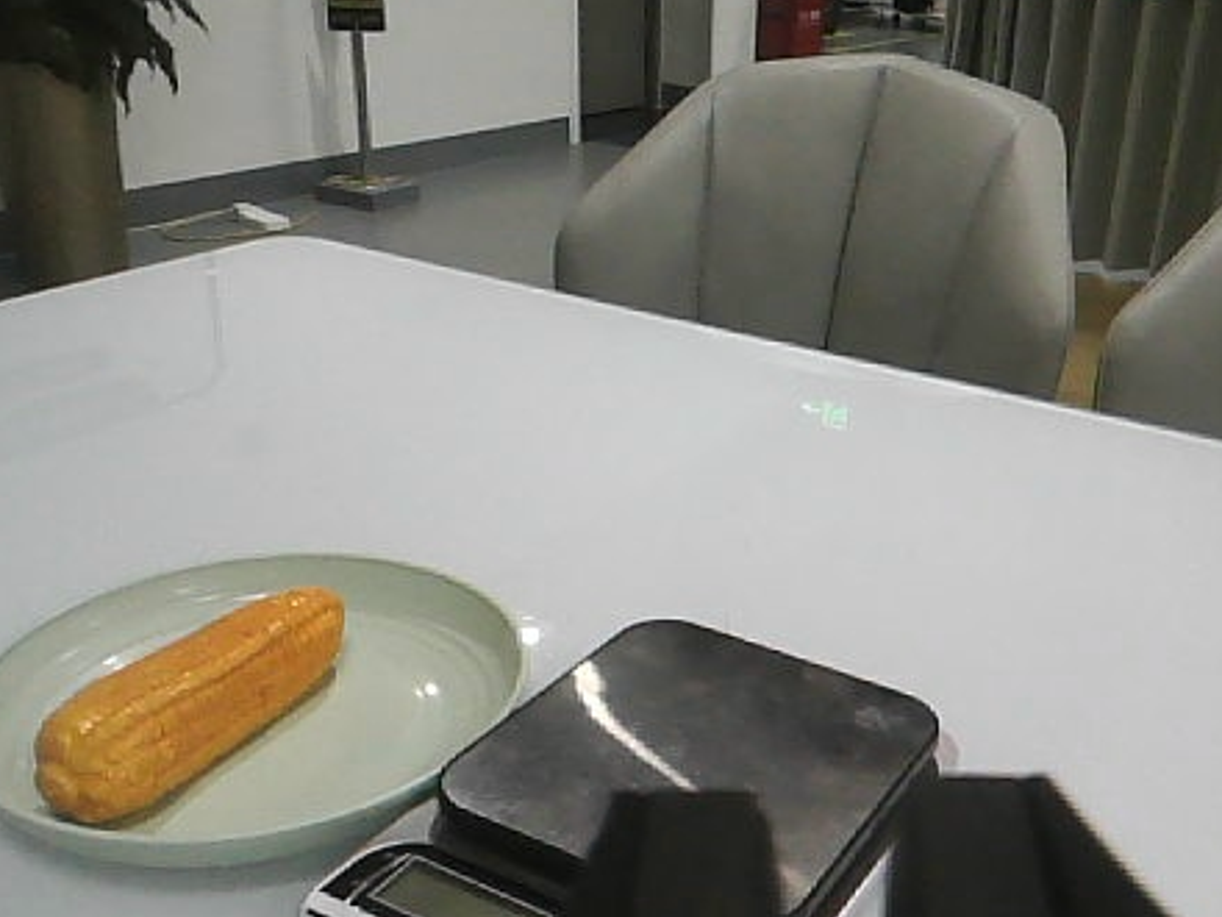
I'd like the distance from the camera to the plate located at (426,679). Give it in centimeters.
It's about 55.9 centimeters away.
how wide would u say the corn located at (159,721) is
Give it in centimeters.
It measures about 4.4 centimeters.
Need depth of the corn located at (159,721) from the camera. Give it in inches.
18.4 inches or so.
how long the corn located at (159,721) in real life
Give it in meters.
Around 0.119 meters, longest side.
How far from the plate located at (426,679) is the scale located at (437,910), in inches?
It's about 6.2 inches.
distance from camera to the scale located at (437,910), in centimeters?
Maybe 41.7 centimeters.
